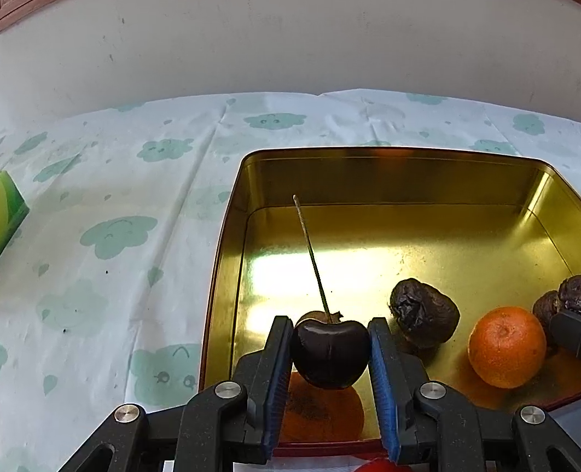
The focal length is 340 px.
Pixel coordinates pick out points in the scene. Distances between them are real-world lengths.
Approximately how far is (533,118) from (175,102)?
50.6 centimetres

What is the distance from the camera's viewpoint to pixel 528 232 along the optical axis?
0.218 m

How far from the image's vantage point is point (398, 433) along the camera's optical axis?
0.212 ft

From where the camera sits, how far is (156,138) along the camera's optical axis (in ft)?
1.146

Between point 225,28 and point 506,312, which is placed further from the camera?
point 225,28

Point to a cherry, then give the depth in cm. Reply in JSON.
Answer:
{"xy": [330, 351], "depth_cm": 10.4}

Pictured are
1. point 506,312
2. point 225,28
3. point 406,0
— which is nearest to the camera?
point 506,312

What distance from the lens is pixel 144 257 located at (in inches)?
8.63

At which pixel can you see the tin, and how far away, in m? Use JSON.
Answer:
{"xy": [382, 163], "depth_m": 0.221}

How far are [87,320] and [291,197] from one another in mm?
165

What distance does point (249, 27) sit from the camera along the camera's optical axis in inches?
18.42

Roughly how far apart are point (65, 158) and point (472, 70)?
2.103ft

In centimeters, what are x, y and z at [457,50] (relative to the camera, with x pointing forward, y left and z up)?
(45.5, -27.3, 31.9)

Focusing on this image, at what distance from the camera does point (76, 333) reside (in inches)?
6.89

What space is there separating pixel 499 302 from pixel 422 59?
0.462 metres

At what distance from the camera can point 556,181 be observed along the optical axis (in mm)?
193

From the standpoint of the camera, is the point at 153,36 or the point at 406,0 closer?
the point at 406,0

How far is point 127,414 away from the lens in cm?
6.8

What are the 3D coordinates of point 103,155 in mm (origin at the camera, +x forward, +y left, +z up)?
(337, 218, 92)
